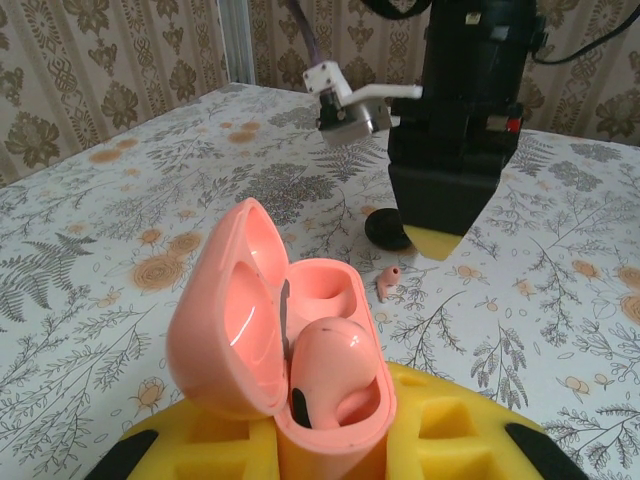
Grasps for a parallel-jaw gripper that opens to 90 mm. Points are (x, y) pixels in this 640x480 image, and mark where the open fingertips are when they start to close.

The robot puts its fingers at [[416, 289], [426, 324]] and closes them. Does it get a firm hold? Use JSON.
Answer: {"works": false, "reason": "misses"}

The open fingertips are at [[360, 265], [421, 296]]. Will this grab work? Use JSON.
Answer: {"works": true}

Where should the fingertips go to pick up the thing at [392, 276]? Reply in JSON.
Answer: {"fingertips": [[376, 296], [402, 266]]}

